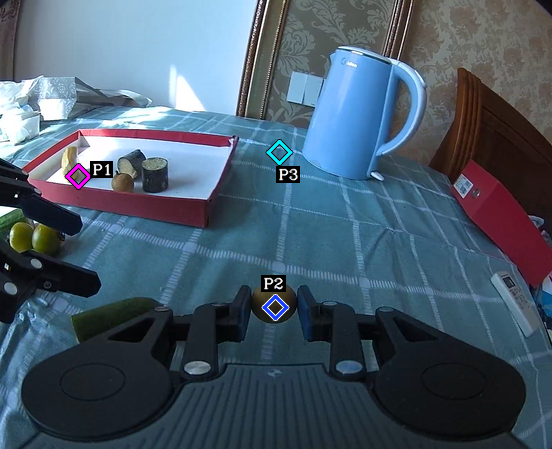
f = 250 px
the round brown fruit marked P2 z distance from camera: 13 cm
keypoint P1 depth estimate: 29 cm
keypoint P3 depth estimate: 47 cm
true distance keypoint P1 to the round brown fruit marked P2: 35 cm
